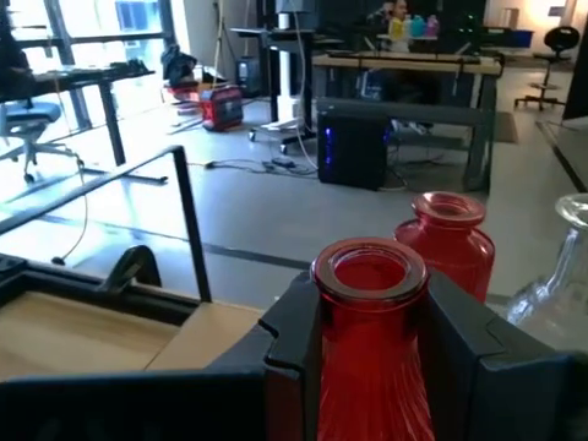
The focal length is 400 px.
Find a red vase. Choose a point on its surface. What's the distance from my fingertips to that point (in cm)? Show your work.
Where the fingertips would meet: at (366, 288), depth ~ 10.9 cm
Red vase: at (455, 246), depth ~ 19.2 cm
Ahead = object depth - fingertip depth = 19.2 - 10.9 = 8.3 cm
Right of the fingertips ~ 5.1 cm
Down from the fingertips ~ -0.6 cm
Straight-line distance = sqrt(ahead**2 + right**2 + down**2) = sqrt(8.3**2 + 5.1**2 + (-0.6)**2) = 9.8 cm
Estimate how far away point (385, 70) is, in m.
2.983
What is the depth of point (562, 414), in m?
0.042
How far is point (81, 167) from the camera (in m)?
3.010
